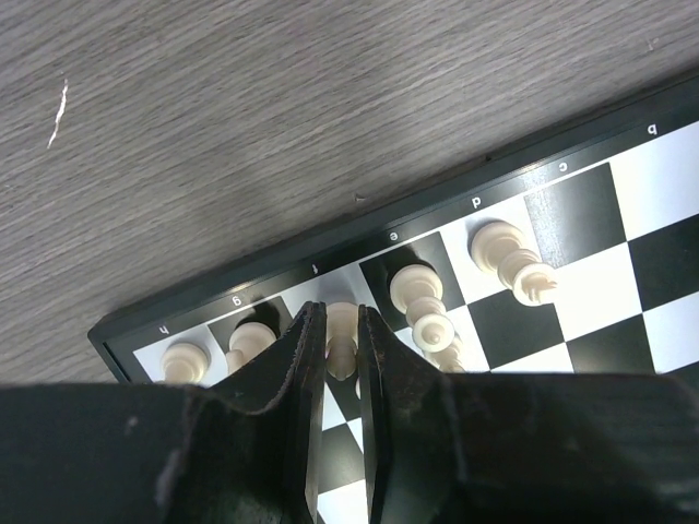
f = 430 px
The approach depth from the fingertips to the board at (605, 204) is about 0.031 m.
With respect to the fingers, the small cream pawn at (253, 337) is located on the left.
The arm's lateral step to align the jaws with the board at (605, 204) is 0.095 m to the right.
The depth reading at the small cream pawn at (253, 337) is 0.156 m.
